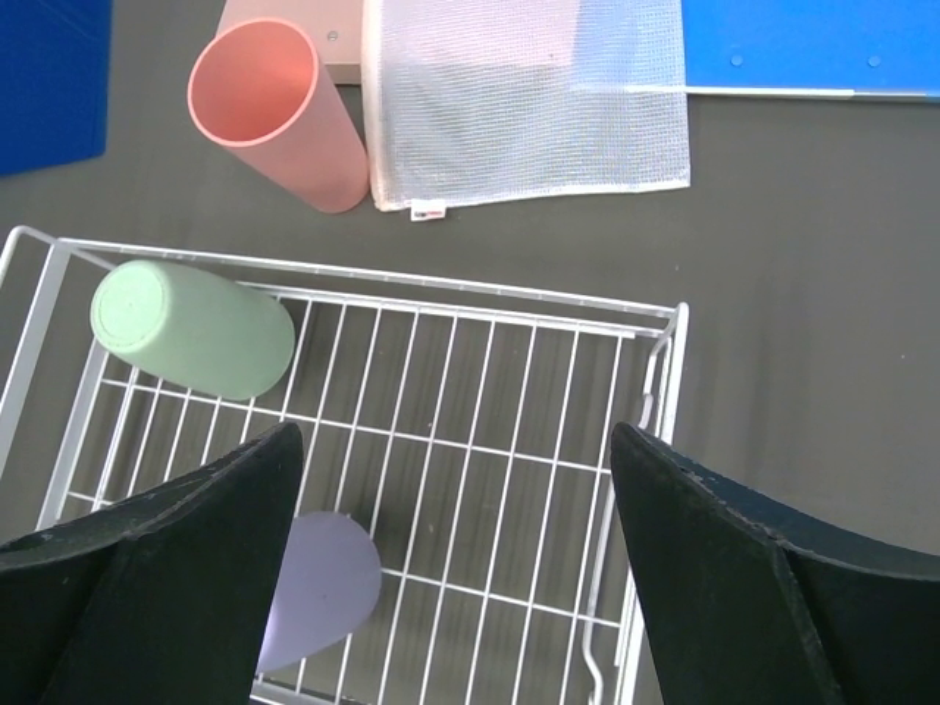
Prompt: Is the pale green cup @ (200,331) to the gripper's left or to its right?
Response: Left.

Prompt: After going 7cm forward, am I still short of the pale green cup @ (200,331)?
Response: Yes.

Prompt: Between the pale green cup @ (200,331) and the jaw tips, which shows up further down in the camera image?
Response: The jaw tips.

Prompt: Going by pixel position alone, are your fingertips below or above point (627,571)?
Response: Above.

